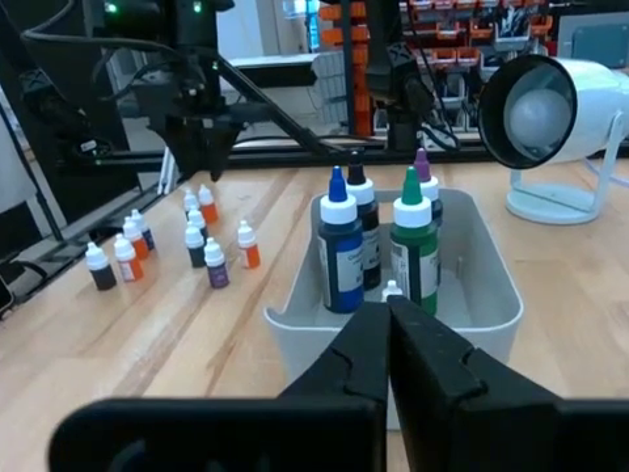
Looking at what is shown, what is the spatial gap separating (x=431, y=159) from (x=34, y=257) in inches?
92.80

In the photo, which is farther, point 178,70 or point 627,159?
point 627,159

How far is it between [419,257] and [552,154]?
19.5 centimetres

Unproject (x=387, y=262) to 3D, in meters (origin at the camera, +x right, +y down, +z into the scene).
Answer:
(0.068, 0.025, 0.390)

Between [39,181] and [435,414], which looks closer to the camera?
[435,414]

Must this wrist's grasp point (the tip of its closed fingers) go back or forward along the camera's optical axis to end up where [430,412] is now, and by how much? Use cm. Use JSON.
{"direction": "back", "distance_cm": 4.2}

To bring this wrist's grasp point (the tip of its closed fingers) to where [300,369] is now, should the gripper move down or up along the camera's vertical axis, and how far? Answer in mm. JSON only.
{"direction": "down", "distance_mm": 53}

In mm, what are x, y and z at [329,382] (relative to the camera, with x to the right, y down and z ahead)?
(2, 22, 62)

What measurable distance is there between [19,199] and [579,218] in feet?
8.478

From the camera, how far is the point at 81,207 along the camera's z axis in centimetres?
271.9

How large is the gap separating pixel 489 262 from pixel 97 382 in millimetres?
293

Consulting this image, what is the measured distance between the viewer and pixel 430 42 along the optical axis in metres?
2.019

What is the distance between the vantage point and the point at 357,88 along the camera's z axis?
2.532 meters

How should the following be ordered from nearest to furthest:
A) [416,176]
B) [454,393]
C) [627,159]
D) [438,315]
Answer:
[454,393] → [416,176] → [438,315] → [627,159]

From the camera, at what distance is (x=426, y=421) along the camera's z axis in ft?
0.227

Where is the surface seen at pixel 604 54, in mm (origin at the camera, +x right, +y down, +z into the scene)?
(1319, -826, 1822)

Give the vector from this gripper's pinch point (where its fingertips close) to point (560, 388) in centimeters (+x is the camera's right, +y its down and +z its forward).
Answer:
(13.9, 7.9, 15.1)

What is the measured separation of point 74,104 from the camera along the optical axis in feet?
2.623

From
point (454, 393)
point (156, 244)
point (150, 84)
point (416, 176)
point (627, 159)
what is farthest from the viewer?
point (627, 159)

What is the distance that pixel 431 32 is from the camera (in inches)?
78.43

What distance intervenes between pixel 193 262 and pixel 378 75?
0.391m

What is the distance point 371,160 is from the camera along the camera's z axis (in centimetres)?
70.2

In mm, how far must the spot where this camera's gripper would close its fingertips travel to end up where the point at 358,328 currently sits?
28

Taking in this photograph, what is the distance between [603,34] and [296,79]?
2246 millimetres

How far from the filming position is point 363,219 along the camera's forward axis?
1.105 ft

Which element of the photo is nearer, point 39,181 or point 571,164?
point 571,164

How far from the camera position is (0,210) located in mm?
2185
